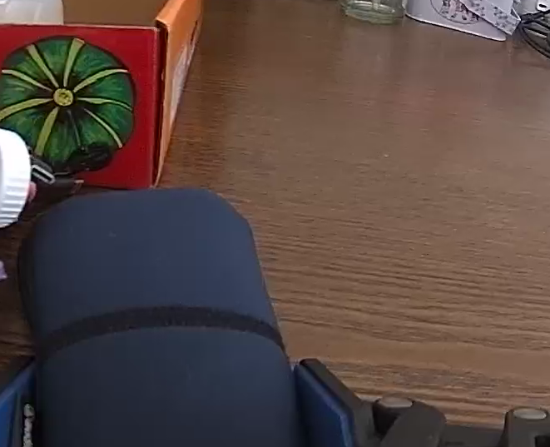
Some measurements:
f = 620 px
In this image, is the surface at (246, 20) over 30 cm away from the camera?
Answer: yes
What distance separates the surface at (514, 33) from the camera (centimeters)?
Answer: 59.9 cm
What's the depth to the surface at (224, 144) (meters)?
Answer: 0.295 m
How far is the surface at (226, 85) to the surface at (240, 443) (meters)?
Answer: 0.284 m
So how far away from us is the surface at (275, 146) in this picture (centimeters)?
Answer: 30.2 cm
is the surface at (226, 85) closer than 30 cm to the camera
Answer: no
